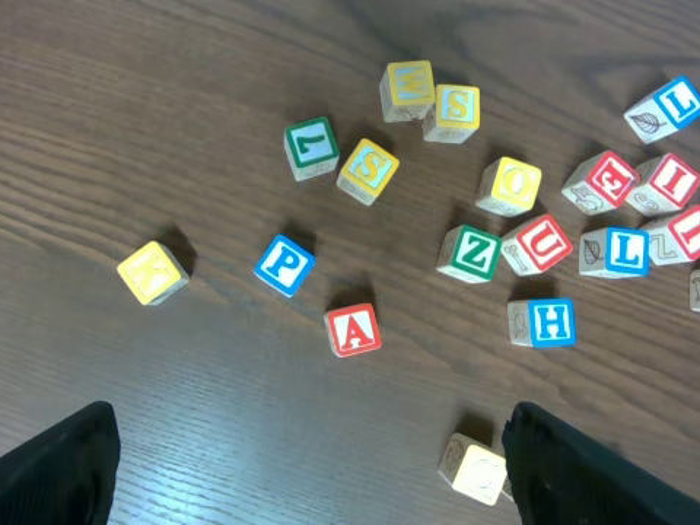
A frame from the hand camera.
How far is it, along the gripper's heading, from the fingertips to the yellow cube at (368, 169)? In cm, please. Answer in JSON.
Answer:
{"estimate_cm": 23.8}
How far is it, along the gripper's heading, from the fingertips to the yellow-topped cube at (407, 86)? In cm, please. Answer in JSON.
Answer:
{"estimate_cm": 27.0}
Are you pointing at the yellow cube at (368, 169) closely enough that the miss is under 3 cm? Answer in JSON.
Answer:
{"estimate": false}
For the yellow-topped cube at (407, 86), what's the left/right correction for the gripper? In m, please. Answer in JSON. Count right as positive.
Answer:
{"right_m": 0.067}
